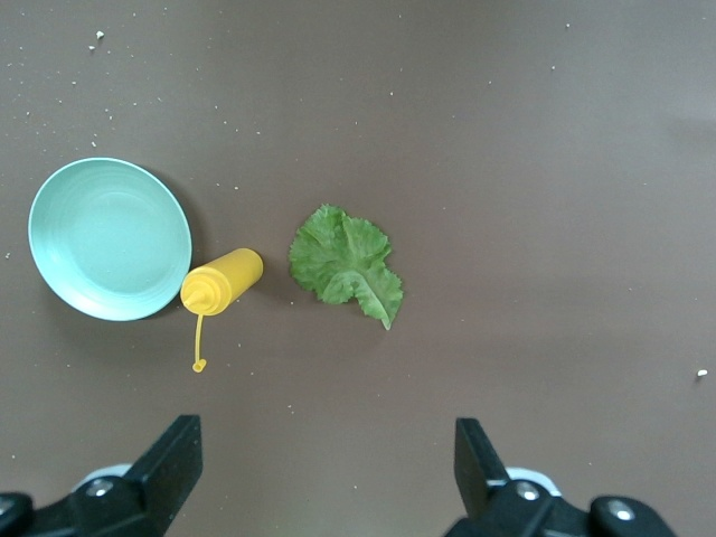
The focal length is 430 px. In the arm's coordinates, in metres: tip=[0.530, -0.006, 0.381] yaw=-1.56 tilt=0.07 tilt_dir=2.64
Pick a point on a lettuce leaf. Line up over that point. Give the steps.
Lettuce leaf: pixel (339, 252)
Where the gripper would land: (359, 265)
Offset right in the picture ~ -0.024 m
Offset up in the picture ~ 0.017 m
Picture right, in the arm's axes = (cos(yaw), sin(yaw)) = (cos(-1.56), sin(-1.56)) = (0.011, -1.000)
Picture up, in the arm's axes = (-sin(yaw), cos(yaw)) = (1.000, 0.011)
Move = offset right * picture right + offset up * picture up = -0.024 * (0.011, -1.000) + 0.017 * (1.000, 0.011) = (0.017, 0.024) m
Target = tip + move = (0.530, -0.006) + (0.017, 0.024) = (0.547, 0.018) m
Length of the move = sqrt(0.017**2 + 0.024**2) = 0.029 m
Lined up before moving (within 0.02 m)? 0.029 >= 0.02, so no
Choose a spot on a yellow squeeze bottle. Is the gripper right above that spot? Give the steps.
Yellow squeeze bottle: pixel (215, 284)
Where the gripper would land: (359, 265)
Offset right in the picture ~ -0.128 m
Offset up in the picture ~ 0.007 m (measured parallel to the ground, though from here the point appears below the landing spot)
Picture right, in the arm's axes = (cos(yaw), sin(yaw)) = (cos(-1.56), sin(-1.56)) = (0.011, -1.000)
Picture up, in the arm's axes = (-sin(yaw), cos(yaw)) = (1.000, 0.011)
Move = offset right * picture right + offset up * picture up = -0.128 * (0.011, -1.000) + 0.007 * (1.000, 0.011) = (0.006, 0.128) m
Target = tip + move = (0.530, -0.006) + (0.006, 0.128) = (0.536, 0.122) m
Length of the move = sqrt(0.006**2 + 0.128**2) = 0.128 m
Lined up (within 0.02 m)? 0.128 >= 0.02, so no
